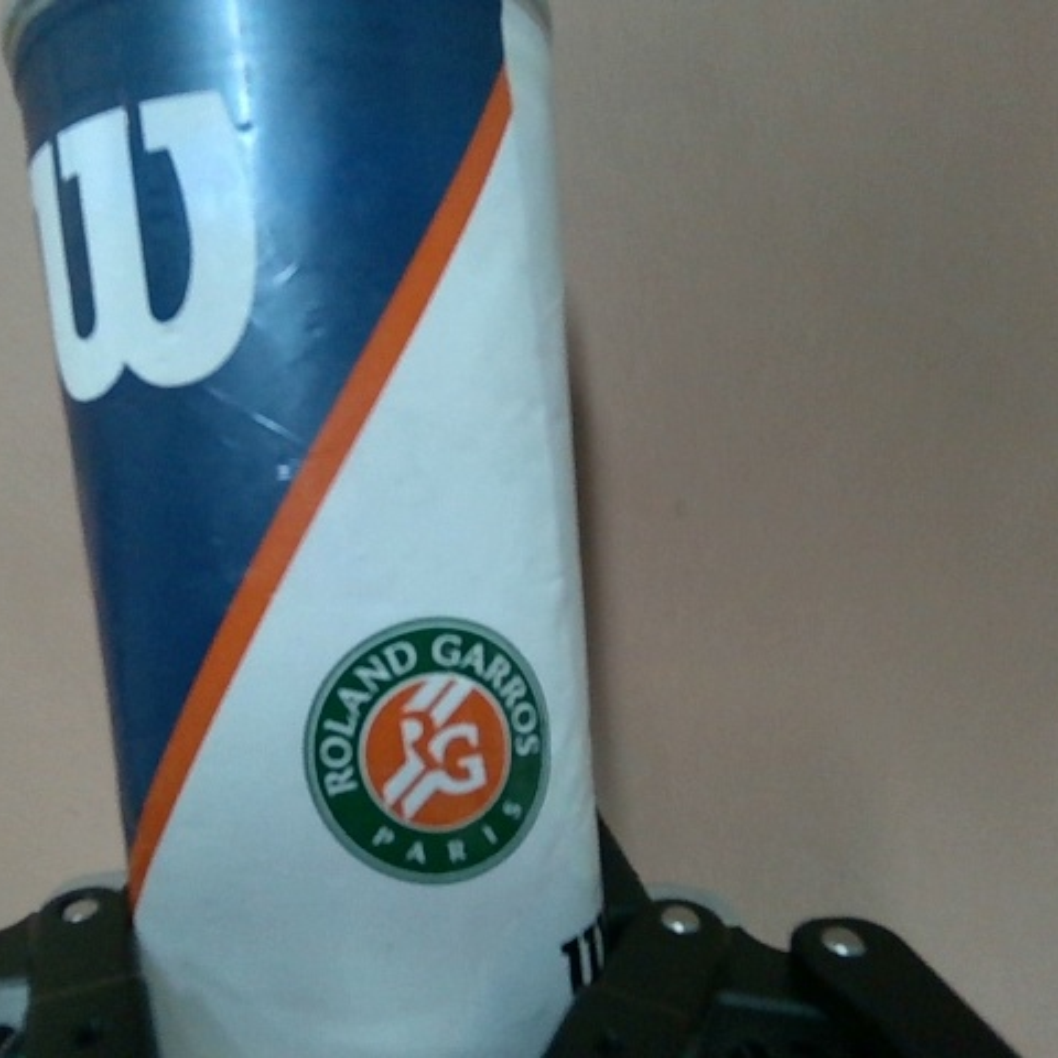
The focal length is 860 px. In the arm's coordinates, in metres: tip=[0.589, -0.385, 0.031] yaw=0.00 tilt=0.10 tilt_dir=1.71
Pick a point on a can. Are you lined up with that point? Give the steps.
Can: pixel (327, 530)
Where the gripper would land: (402, 861)
Error right in the image ≈ -0.001 m
Error up in the image ≈ 0.062 m
Image right, in the arm's axes = (cos(yaw), sin(yaw)) = (cos(0.00), sin(0.00)) = (1.000, 0.000)
Image up, in the arm's axes = (-sin(yaw), cos(yaw)) = (0.000, 1.000)
Move = error right × image right + error up × image up = -0.001 × (1.000, 0.000) + 0.062 × (0.000, 1.000) = (-0.001, 0.062) m
New position = tip + move = (0.589, -0.385) + (-0.001, 0.062) = (0.588, -0.323) m
Length of the move = √((-0.001)² + 0.062²) = 0.062 m
Lined up (within 0.02 m)? 0.062 ≥ 0.02, so no
